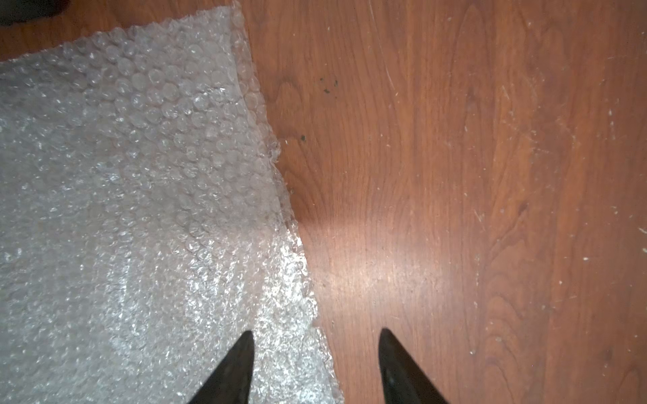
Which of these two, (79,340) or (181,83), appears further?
(79,340)

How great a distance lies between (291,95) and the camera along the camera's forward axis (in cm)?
15.1

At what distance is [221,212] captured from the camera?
0.158 m

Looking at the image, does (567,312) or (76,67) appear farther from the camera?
(567,312)

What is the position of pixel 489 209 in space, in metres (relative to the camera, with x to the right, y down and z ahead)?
(0.133, 0.001, 0.176)

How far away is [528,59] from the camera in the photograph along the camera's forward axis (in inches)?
6.32

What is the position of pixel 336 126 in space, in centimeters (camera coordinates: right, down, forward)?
(1.2, -5.2, 15.7)

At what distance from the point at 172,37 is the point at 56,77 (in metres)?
0.073

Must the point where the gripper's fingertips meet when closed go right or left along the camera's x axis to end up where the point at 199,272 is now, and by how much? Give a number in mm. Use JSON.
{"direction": "left", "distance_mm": 85}

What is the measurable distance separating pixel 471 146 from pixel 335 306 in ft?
0.502

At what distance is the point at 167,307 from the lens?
0.540 feet

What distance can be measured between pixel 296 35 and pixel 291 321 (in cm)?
18.9

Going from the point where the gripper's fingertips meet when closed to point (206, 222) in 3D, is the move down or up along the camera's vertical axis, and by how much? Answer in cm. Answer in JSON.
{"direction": "up", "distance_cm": 4.1}

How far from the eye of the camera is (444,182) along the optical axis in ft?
0.557

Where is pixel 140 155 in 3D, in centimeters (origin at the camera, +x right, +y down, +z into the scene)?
(-11.6, -3.2, 14.7)

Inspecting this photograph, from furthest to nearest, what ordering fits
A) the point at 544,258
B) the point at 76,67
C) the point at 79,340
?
the point at 544,258 → the point at 79,340 → the point at 76,67

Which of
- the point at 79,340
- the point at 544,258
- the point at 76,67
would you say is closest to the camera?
the point at 76,67

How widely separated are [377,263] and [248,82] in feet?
0.491

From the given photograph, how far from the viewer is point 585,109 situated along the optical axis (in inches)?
6.66

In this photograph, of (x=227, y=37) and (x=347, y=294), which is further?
(x=347, y=294)

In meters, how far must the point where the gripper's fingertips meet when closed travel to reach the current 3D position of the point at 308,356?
0.107

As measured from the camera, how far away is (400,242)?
17.5 centimetres

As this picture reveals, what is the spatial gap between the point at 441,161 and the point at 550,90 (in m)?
0.092

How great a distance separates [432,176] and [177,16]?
0.194m

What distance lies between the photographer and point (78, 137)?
142 millimetres

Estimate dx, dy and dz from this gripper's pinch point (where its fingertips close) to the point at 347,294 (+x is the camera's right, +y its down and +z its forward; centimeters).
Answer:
(2.2, 1.4, 8.2)

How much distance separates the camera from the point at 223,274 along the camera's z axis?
0.164 m
